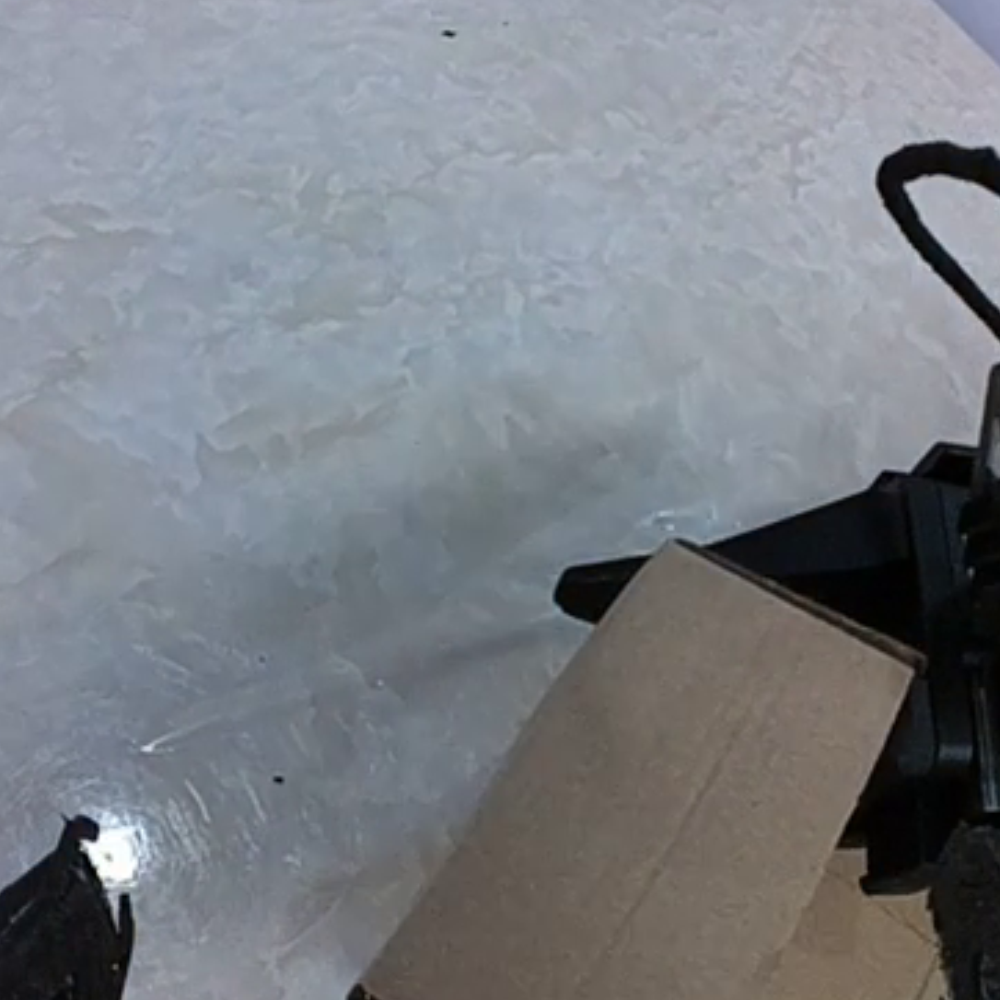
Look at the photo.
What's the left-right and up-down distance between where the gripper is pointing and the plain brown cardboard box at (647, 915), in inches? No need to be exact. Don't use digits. One inch right, two inches down.
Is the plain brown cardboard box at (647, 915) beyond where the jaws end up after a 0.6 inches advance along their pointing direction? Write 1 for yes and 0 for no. 1
